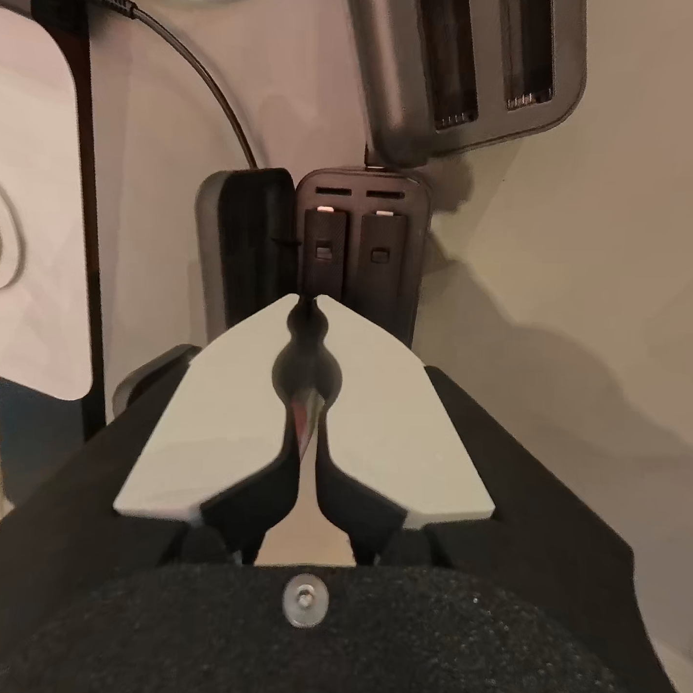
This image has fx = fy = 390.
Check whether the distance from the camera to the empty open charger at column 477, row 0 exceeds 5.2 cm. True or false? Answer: True.
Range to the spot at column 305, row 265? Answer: About 14.0 cm.
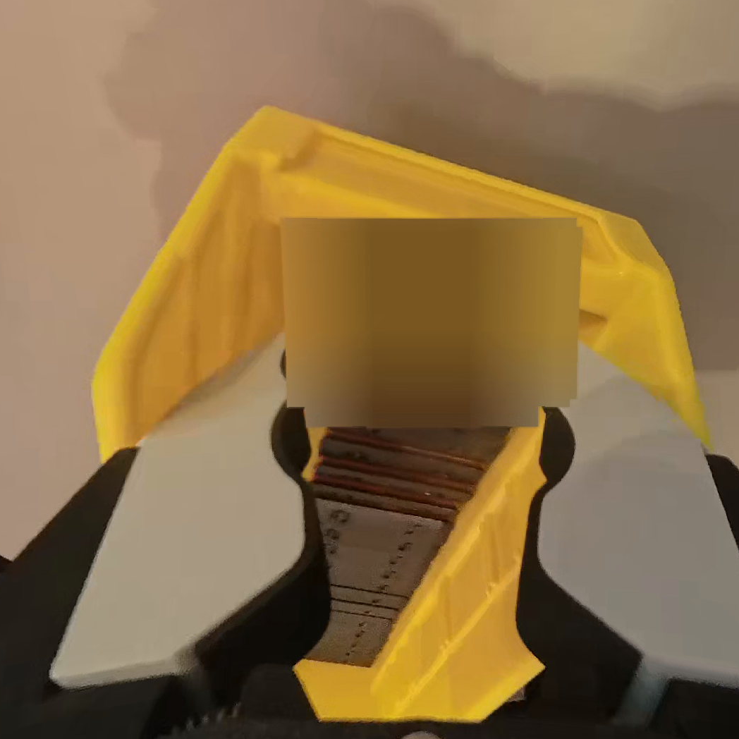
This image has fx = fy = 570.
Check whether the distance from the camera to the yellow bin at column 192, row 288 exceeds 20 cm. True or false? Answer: False.
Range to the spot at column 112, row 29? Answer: About 15.2 cm.
